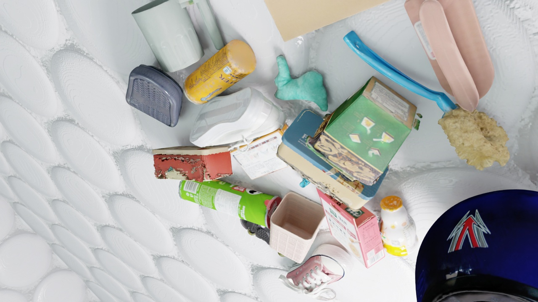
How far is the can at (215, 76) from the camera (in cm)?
65.1
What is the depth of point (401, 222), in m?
0.62
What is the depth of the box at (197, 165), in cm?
81.1
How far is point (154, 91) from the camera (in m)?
0.69
